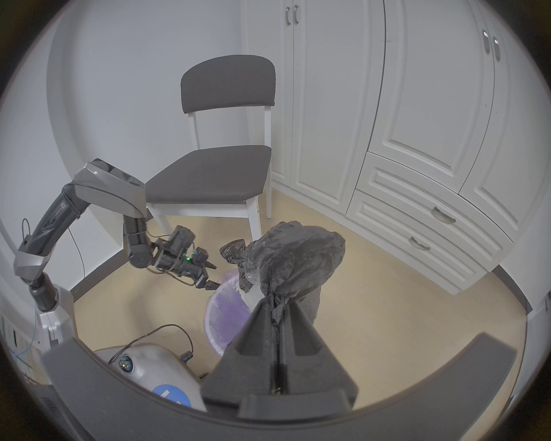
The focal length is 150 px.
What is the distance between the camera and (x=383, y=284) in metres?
0.562

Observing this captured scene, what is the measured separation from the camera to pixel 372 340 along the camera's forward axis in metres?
0.402

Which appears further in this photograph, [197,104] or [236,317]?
[197,104]

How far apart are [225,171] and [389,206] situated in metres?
0.671

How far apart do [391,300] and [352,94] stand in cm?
86.6

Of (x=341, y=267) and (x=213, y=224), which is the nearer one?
(x=341, y=267)

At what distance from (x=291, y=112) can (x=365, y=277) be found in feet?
2.900

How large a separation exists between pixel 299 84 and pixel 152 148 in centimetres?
92.8

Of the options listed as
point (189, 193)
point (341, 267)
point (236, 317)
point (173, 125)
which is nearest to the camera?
point (189, 193)

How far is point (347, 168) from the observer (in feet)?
2.065

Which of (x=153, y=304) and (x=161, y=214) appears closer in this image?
(x=161, y=214)

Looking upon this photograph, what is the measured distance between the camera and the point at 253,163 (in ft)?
1.374

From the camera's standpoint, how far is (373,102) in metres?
0.393

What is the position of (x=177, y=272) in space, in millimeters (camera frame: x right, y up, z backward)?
(-238, -124, -311)

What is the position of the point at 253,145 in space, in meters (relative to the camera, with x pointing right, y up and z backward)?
(-0.088, 0.298, -0.553)

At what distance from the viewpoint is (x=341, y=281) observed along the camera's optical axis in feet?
1.959

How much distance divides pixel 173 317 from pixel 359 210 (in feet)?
3.243

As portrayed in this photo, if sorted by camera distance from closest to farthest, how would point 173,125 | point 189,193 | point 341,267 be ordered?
point 189,193, point 341,267, point 173,125

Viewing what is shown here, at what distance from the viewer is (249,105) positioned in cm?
48.6

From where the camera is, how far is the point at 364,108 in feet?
1.408

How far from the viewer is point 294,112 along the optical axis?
648 millimetres

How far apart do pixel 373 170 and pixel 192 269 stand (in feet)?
2.408

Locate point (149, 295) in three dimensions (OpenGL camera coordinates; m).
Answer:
(-0.597, -0.353, -0.525)
